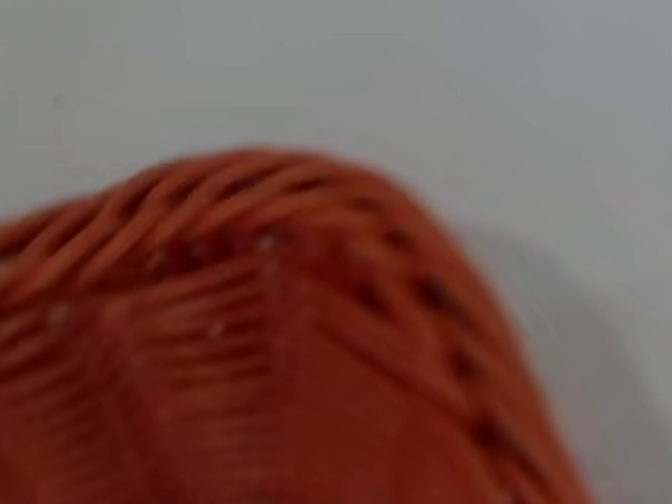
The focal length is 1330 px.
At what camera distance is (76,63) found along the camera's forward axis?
301 millimetres

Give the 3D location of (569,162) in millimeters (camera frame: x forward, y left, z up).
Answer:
(285, -49, 19)

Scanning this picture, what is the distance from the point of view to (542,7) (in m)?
0.303

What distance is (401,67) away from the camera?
0.298 m

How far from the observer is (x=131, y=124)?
0.292 m

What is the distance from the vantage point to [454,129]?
29.1 cm

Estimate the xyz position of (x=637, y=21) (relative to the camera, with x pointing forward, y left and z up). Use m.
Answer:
(0.299, -0.066, 0.051)

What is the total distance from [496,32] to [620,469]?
0.104 meters

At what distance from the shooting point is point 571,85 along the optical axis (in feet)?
0.963

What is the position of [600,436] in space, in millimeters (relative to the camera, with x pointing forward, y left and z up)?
(257, -51, -36)

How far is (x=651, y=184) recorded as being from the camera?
281 mm

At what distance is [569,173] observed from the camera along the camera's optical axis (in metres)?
0.284

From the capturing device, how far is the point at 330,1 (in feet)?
1.005
